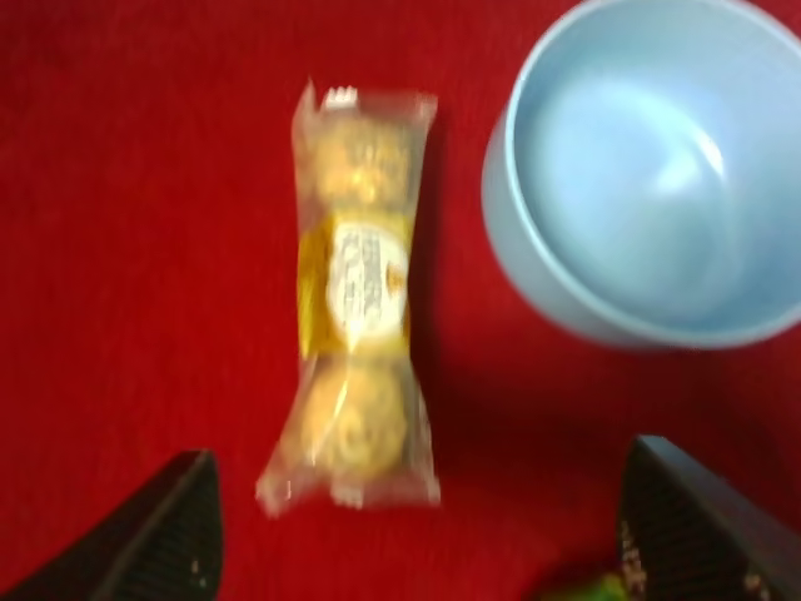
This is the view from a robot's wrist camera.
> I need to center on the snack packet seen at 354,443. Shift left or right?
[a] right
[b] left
b
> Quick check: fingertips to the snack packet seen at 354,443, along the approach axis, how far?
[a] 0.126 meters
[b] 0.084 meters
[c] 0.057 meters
b
